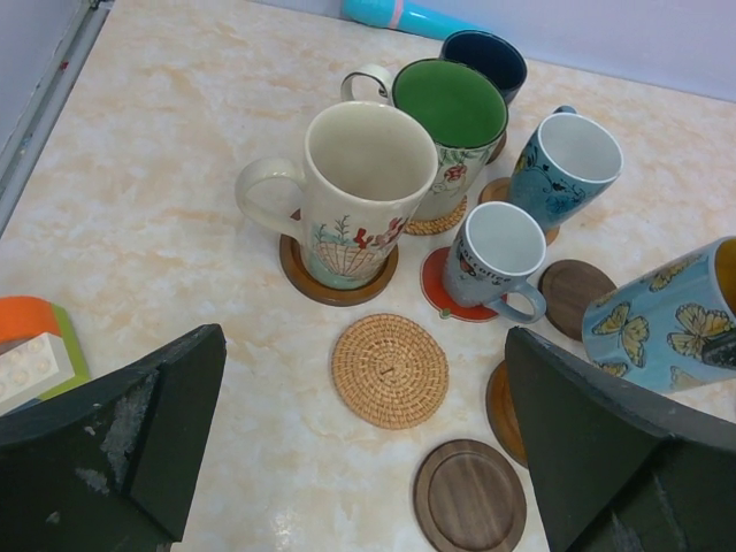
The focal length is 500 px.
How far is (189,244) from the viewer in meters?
0.438

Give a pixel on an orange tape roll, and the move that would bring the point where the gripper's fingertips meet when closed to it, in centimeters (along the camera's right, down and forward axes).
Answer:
(1,328), offset (-24.1, 1.5, 17.4)

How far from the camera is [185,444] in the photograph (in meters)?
0.117

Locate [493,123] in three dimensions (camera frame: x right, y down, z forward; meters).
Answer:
(0.109, -0.132, 0.431)

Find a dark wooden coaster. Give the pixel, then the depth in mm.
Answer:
[468, 497], 379 mm

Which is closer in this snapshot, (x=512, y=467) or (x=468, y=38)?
(x=512, y=467)

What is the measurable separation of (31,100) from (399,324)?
17.97 inches

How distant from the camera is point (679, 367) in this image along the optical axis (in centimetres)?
32.2

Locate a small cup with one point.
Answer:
(496, 253)

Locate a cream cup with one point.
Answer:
(360, 190)

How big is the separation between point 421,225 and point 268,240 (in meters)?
0.149

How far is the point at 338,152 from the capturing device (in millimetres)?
374

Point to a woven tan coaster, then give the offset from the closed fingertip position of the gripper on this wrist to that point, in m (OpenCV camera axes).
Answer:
(391, 370), offset (0.022, 0.060, 0.267)

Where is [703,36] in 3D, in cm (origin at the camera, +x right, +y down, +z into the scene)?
(44.0, -31.5, 65.1)

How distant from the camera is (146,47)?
539 mm

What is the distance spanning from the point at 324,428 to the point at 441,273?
180 mm

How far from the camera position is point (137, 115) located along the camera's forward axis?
0.494 m

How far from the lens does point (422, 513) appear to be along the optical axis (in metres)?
0.365

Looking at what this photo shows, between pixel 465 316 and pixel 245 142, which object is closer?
pixel 465 316

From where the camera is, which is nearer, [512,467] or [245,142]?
[512,467]

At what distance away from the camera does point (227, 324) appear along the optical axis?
0.410m

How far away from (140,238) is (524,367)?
389mm
